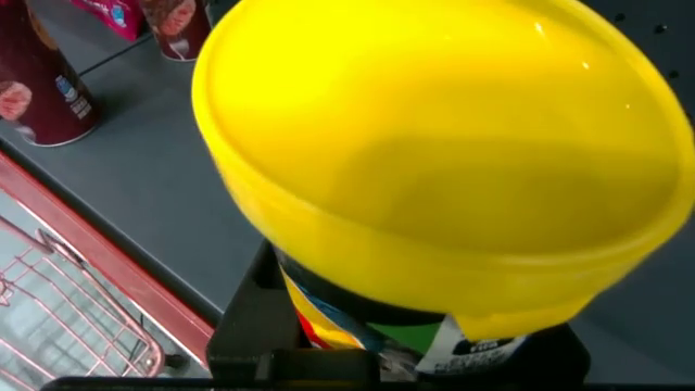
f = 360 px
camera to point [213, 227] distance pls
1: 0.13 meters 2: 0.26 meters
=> 2
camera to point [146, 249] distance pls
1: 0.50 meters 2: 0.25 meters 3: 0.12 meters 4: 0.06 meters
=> 2
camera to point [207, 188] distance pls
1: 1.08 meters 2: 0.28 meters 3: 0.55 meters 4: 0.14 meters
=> 2
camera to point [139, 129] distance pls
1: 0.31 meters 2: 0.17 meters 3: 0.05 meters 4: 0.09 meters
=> 1
